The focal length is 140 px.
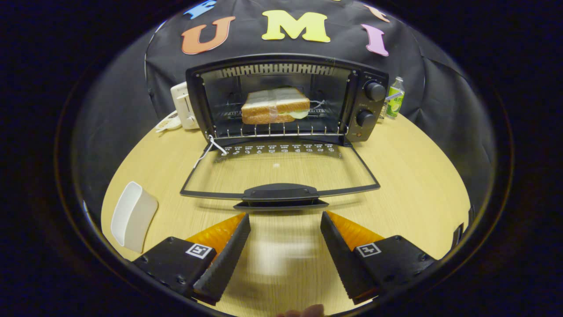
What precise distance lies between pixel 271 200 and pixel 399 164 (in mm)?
281

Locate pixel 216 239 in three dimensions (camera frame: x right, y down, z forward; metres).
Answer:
(-0.054, 0.071, 0.084)

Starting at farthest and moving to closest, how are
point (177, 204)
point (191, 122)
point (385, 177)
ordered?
point (191, 122)
point (385, 177)
point (177, 204)

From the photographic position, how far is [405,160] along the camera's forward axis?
0.25 m

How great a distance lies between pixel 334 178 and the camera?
0.697ft

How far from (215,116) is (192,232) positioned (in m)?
0.22

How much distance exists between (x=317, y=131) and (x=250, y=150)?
132 mm

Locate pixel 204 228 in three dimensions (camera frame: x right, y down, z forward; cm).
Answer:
(-10.7, 10.2, 14.3)

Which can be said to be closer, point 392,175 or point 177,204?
point 177,204

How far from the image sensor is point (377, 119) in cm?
21.1

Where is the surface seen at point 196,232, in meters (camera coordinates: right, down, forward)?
(-0.118, 0.109, 0.135)

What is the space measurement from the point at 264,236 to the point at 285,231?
2.6cm

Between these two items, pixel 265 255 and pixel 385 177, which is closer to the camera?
pixel 265 255

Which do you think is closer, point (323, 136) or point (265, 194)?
point (265, 194)

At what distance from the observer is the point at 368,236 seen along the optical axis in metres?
0.08

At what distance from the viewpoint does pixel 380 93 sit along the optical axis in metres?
0.16

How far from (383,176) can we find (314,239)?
18.1 centimetres

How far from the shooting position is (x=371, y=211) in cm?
16.7

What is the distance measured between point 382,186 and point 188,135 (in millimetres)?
460

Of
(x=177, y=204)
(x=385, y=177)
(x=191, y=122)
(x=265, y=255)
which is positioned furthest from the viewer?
(x=191, y=122)

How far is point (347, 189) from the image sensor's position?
16.1cm

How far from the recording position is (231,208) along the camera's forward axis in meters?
0.17

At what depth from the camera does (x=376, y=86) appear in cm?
15.3
